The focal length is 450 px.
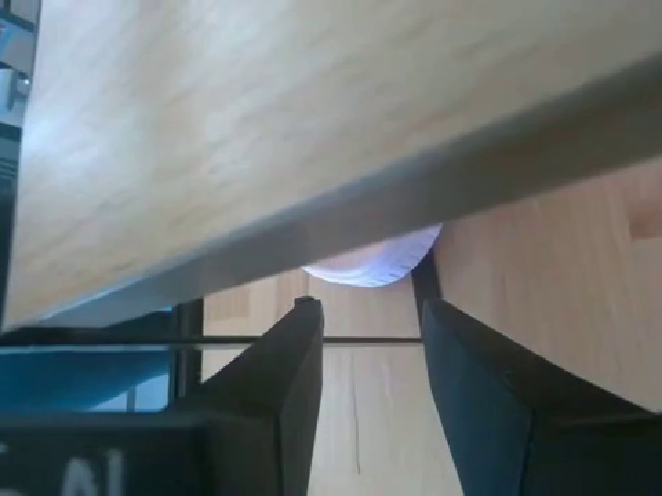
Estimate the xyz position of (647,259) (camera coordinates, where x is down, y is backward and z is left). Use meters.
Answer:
(0.004, -0.140, -0.102)

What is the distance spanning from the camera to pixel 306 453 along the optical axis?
3.11 inches

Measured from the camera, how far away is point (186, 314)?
0.295 metres

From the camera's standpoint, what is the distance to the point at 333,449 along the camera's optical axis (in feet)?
0.681

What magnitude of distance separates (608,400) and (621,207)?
0.365ft

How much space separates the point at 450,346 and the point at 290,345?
0.106ft

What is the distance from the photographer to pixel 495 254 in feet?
0.571

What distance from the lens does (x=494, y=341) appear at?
8.1cm

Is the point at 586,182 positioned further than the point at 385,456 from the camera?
No

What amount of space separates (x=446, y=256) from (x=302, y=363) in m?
0.130

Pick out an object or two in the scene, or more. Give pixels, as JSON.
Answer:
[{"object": "pink slide", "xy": [381, 255]}]

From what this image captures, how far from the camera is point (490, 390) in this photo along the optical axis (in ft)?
0.235

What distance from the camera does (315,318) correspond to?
0.090 metres

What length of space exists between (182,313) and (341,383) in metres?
0.134

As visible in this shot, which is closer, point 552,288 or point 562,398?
point 562,398

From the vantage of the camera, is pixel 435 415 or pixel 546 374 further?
pixel 435 415

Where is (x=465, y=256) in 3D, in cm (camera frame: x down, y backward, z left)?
(0.4, -18.2, -5.5)

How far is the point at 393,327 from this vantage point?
199 mm
